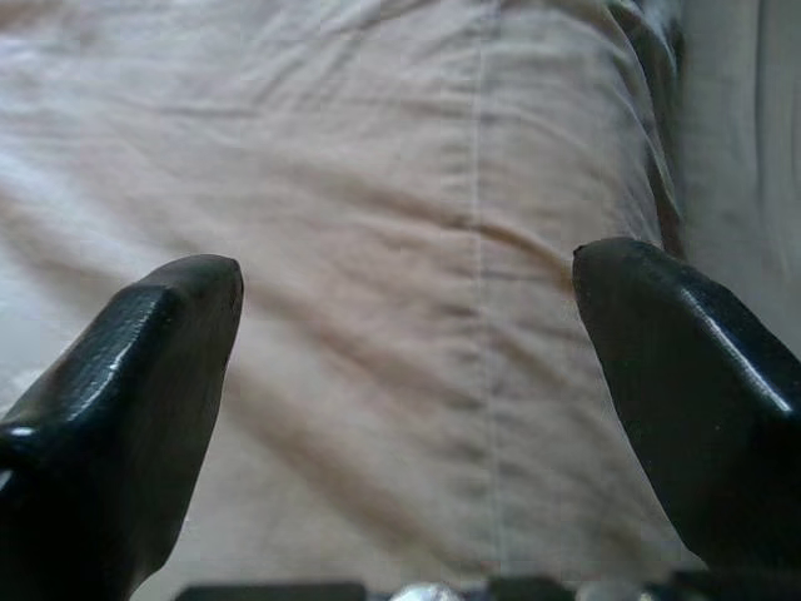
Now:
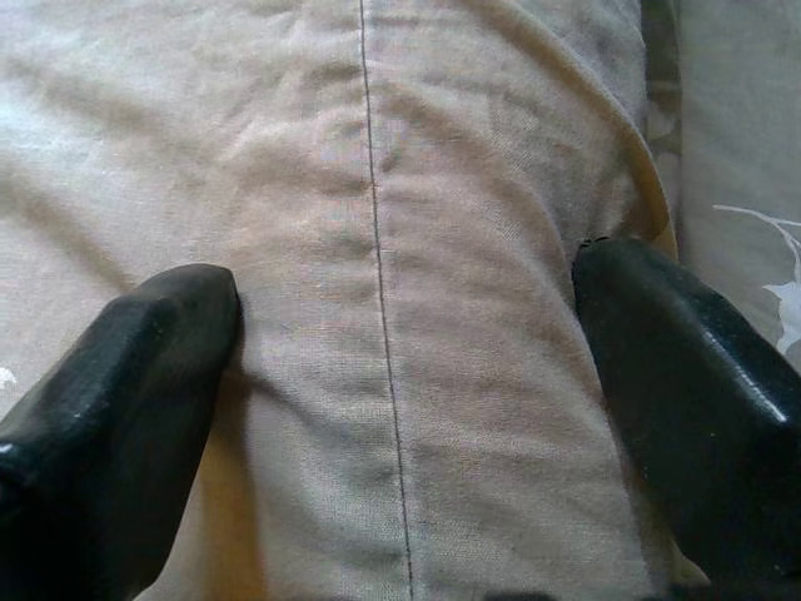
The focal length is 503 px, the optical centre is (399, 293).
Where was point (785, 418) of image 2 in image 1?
on the gripper
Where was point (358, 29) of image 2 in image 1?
[471, 276]
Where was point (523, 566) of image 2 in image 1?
out of view
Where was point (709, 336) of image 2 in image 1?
on the gripper
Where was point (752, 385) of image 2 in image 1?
on the gripper
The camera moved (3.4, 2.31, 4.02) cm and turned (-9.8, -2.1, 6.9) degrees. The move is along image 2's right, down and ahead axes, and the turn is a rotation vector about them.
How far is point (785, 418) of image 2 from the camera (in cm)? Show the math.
In image 1: it moves with the camera, so can't triangulate
Estimated depth ≈ 5.5 cm
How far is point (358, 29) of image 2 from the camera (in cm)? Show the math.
In image 1: (471, 276)
Lens distortion: small
Corrected for the turn = (471, 276) rotated by (9.8, 2.1, -6.9) degrees = (484, 178)
Shift in y = 178 − 29 = 149 px
Pixels from centre = 178 − 293 = -115 px
Depth = (focal length × move down − pixels from centre × move ahead) ÷ shift = (503 × 2.31 − (-115) × 4.02) ÷ 149 = (1161.93 − (-462.3)) ÷ 149 = 1624.23 ÷ 149 = 10.9 cm
